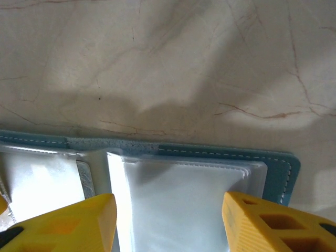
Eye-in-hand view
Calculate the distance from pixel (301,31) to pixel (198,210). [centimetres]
Roughly 8.2 cm in a straight line.
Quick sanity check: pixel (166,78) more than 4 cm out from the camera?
yep
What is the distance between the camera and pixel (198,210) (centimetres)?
I'd estimate 9.7 cm.
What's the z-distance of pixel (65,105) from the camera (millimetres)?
Around 95 mm.
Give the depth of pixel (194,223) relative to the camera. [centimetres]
Around 10.1 cm.
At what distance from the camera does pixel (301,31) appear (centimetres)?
It's roughly 6.6 cm from the lens.
